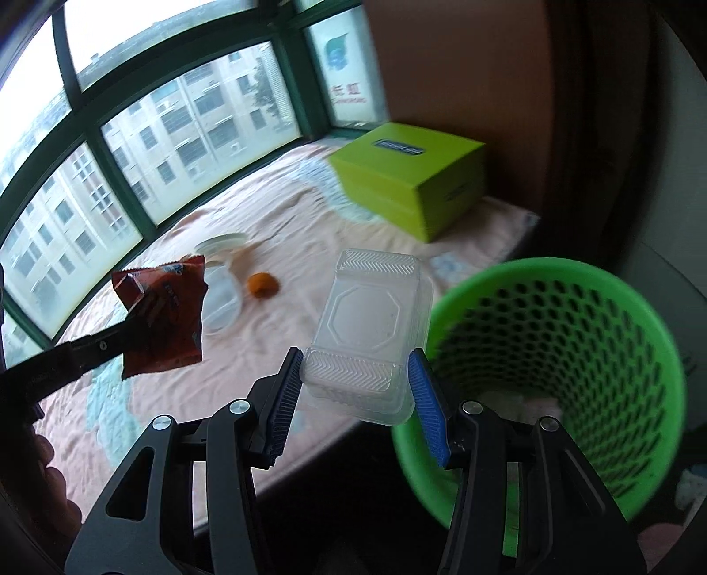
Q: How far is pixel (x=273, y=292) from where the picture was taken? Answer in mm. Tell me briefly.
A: 348 millimeters from the camera.
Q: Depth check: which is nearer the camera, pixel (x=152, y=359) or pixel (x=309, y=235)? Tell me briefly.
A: The closer one is pixel (x=152, y=359).
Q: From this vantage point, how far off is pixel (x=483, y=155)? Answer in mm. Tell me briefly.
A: Estimated at 306 millimeters.
